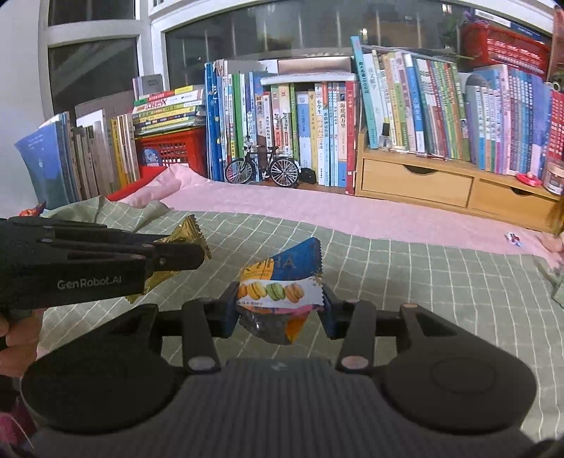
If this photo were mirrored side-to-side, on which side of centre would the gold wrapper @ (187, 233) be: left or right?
right

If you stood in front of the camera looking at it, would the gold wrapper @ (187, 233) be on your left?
no

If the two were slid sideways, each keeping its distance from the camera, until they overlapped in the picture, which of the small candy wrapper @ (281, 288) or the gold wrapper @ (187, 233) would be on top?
the small candy wrapper

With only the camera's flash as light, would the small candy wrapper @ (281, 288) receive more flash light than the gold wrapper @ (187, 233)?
yes

